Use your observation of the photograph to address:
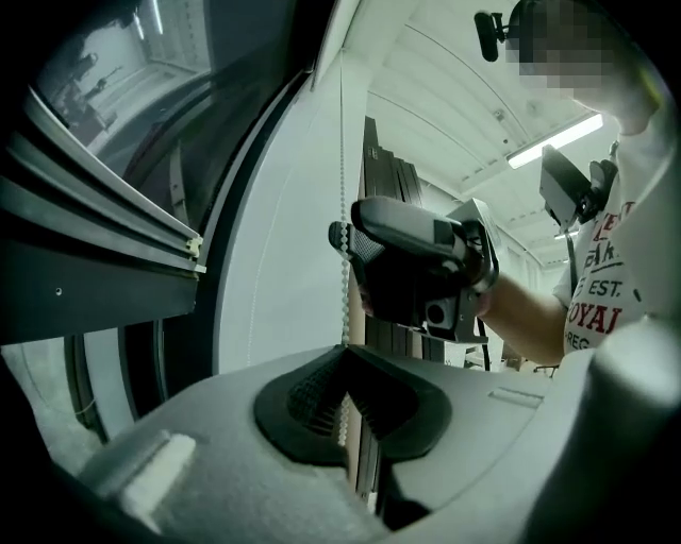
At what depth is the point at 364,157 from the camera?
0.462m

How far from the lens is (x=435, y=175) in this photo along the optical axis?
6.075 feet

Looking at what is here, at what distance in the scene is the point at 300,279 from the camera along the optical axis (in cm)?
31.2

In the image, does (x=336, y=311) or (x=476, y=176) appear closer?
(x=336, y=311)

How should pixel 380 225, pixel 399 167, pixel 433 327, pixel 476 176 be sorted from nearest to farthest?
1. pixel 380 225
2. pixel 433 327
3. pixel 399 167
4. pixel 476 176

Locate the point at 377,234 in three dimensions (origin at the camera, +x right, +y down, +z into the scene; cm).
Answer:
(2.2, -2.3, 10.0)

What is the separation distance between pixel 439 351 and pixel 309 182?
765mm

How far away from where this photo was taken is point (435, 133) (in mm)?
1294

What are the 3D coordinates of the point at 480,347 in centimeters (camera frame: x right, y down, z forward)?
(145.6, 83.0, 127.4)

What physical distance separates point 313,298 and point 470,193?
2945 millimetres

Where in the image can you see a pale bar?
[108, 214]

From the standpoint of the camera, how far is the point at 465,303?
11.8cm

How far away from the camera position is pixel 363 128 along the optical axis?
0.429 meters

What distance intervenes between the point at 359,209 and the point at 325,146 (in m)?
0.408

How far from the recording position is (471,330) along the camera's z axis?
11.7cm

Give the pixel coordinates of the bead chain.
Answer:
(343,214)

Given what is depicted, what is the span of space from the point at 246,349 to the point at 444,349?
2.364 ft

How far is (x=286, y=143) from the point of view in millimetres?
337

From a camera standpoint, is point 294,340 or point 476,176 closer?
point 294,340
